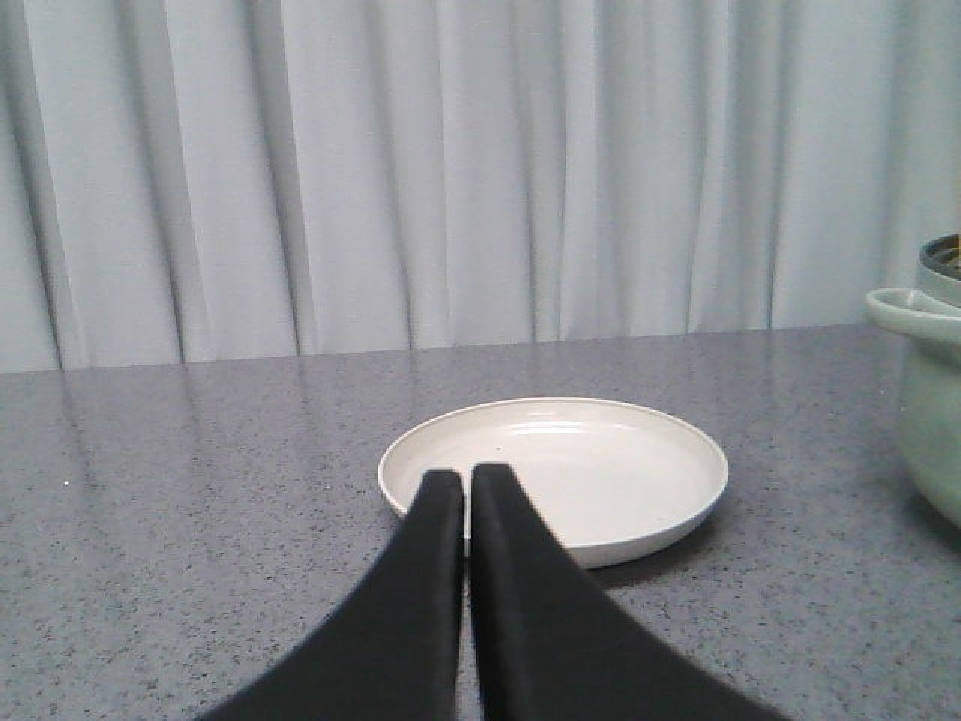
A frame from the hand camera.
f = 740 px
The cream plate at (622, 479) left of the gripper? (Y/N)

N

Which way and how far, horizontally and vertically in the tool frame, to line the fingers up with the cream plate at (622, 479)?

10.1 cm right; 17.4 cm down

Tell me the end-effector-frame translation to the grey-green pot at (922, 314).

19.7 cm right; 3.8 cm down; 18.8 cm forward

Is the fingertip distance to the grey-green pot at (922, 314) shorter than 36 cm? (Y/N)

Y

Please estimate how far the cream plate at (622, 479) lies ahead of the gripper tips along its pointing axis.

27.3 cm

